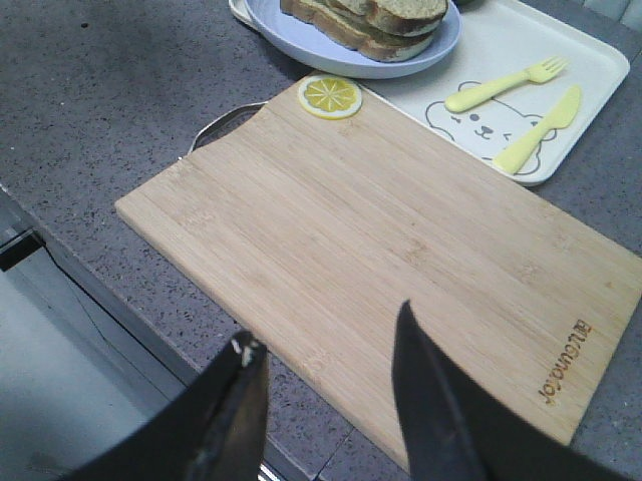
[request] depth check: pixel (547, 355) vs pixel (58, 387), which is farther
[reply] pixel (58, 387)
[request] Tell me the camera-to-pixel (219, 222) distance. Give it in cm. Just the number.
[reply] 36.0
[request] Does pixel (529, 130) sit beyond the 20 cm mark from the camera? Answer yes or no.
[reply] Yes.
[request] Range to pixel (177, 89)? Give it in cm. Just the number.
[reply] 45.8
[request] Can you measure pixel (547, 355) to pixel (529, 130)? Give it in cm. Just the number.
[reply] 23.0
